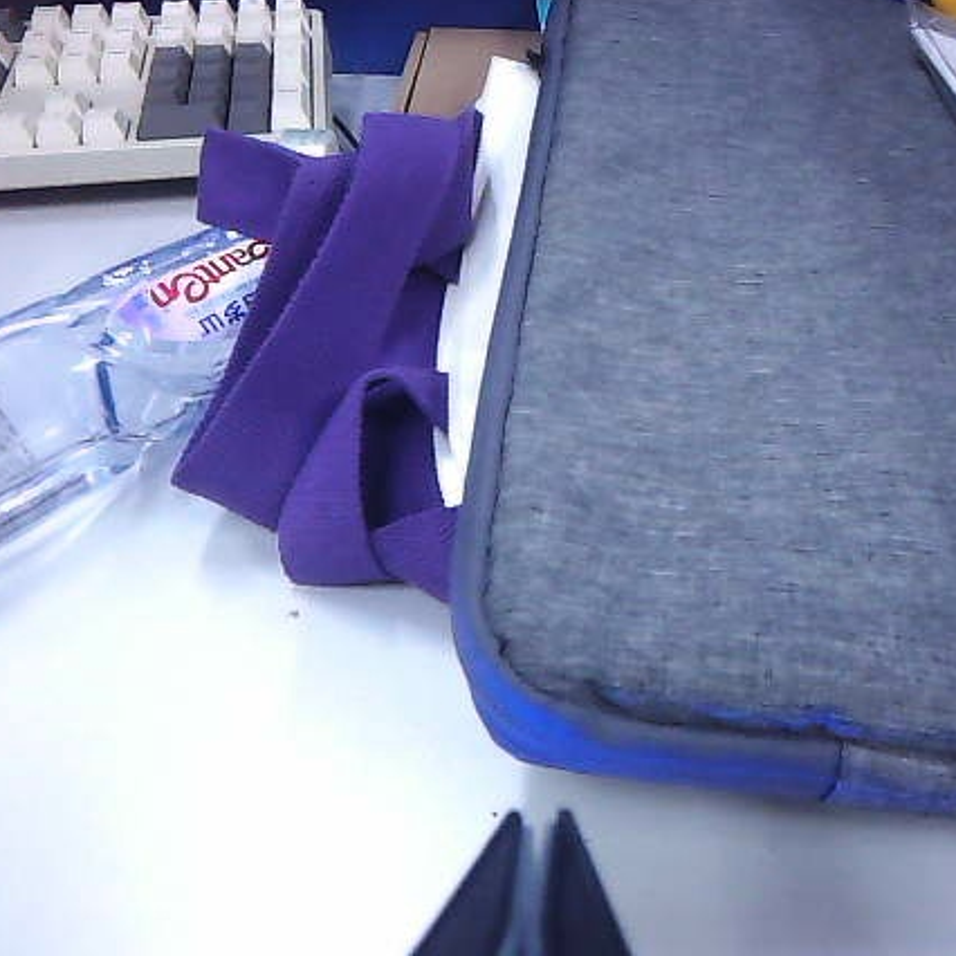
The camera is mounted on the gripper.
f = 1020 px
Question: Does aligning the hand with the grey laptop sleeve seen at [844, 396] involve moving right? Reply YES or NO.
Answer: YES

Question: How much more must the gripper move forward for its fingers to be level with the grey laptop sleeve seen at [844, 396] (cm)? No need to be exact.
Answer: 17

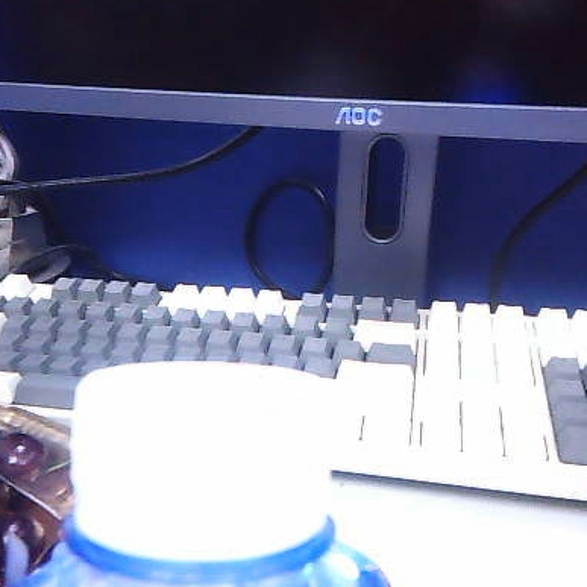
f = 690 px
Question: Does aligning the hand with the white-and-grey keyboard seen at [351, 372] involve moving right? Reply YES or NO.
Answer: YES

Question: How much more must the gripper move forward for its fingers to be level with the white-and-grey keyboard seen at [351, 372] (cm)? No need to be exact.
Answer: 25

